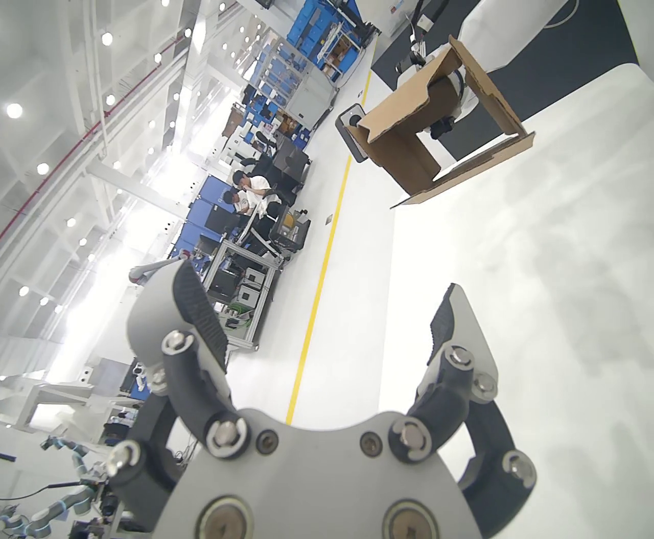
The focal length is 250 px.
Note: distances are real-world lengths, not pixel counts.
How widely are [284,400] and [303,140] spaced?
601.2 cm

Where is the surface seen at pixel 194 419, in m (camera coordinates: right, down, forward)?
(-0.033, 0.039, 0.063)

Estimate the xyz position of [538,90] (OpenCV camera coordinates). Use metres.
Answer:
(0.907, -0.755, 0.916)

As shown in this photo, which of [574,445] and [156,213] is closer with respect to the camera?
[574,445]

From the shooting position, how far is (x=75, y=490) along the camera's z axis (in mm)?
2168

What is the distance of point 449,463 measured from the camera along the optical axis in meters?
0.395

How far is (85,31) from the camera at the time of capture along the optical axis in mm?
4235

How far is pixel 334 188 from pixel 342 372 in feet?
7.748

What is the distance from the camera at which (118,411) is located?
6490 millimetres

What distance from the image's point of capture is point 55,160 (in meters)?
5.584

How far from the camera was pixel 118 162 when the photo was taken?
21.410ft

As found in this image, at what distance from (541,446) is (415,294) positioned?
0.359m

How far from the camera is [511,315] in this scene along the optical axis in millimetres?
413

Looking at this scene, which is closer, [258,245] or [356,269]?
[356,269]

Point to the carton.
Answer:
(434, 123)

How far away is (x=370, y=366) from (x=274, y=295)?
212.4 cm

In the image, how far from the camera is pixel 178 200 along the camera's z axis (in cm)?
696.4
